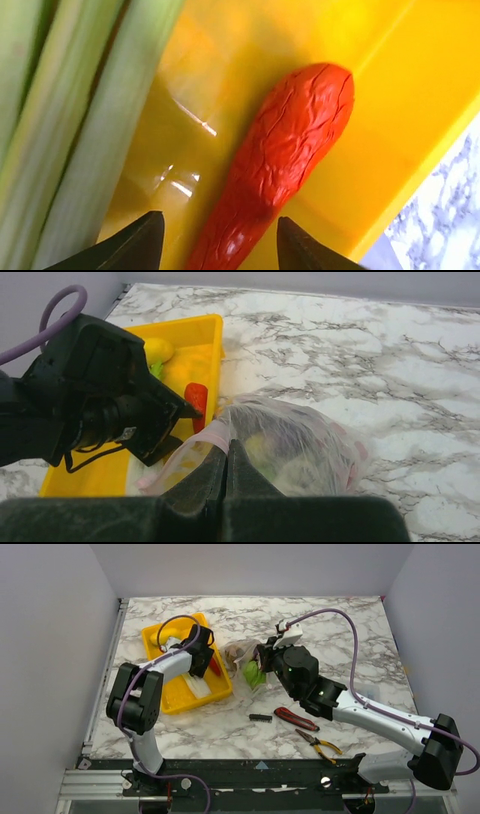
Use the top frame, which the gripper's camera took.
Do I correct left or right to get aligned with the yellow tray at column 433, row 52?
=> Right.
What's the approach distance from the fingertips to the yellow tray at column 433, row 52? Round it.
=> About 6 centimetres.
